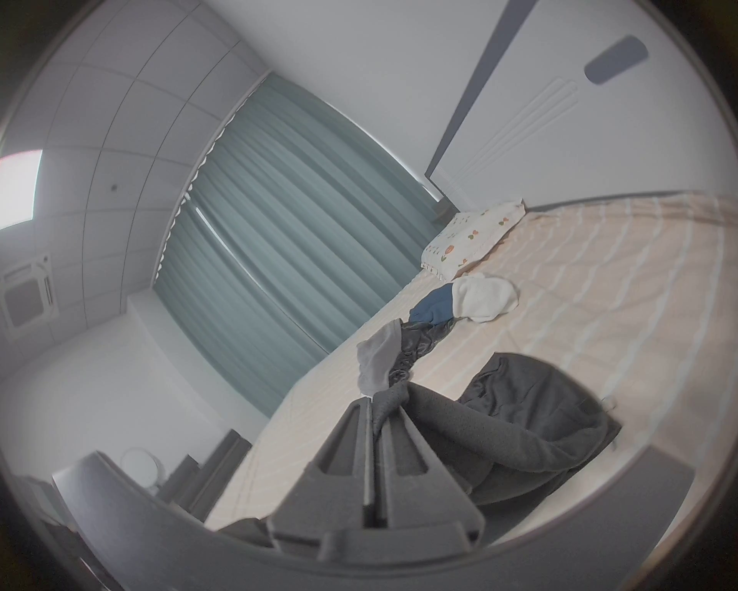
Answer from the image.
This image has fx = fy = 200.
Please tell me whether the surface at (223,387) or the surface at (442,218) is farther from the camera. Format: JSON
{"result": "surface at (223,387)"}

Checking: how far is the surface at (205,219) from my camera right now? (in metres) Format: JSON
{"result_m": 1.75}

Does the surface at (330,202) sit beyond the 3.8 m mark from the camera? Format: JSON
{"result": false}

Measure how far the surface at (205,219) and the surface at (223,387) are from each other. (in metres) Format: JSON
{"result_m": 2.20}

Determine whether the surface at (224,395) is positioned farther from the camera than the surface at (344,197). Format: JSON
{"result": true}

